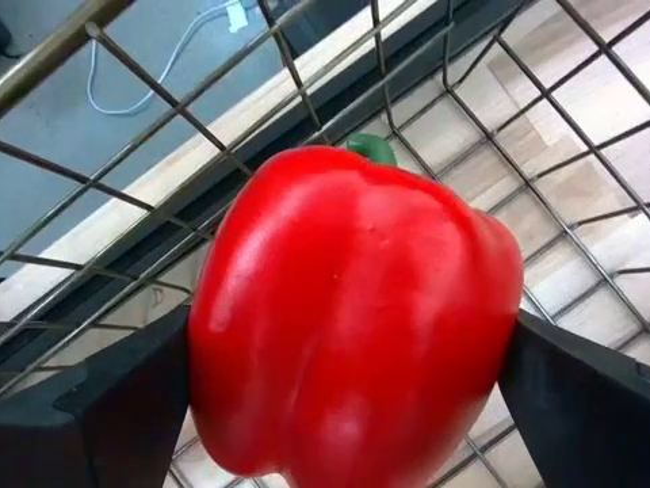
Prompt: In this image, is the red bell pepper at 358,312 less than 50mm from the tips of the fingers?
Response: Yes.

